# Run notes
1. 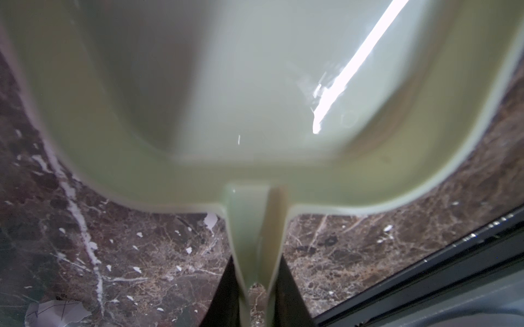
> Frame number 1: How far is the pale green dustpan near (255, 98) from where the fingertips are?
3.0 inches.
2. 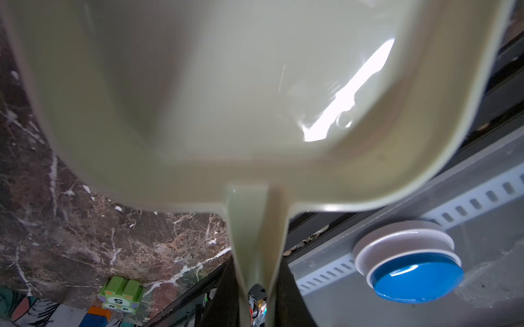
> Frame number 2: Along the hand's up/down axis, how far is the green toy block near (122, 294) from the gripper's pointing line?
Down 7.2 inches.
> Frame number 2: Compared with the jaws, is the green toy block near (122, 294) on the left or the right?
Left.
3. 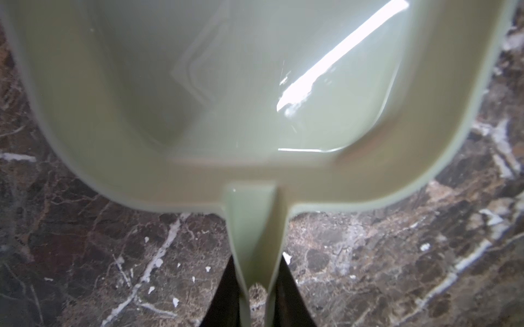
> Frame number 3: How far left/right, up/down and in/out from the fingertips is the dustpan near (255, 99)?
Right 0.0 inches, up 2.7 inches and forward 1.9 inches.
